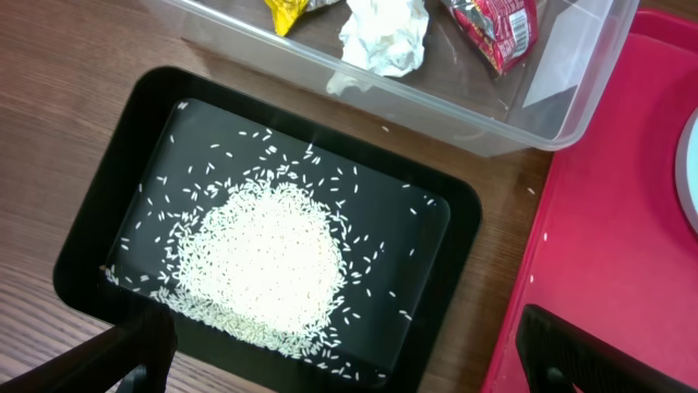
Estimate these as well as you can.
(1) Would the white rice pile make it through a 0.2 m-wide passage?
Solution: yes
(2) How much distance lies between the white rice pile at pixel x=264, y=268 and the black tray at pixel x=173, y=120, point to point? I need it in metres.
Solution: ~0.141 m
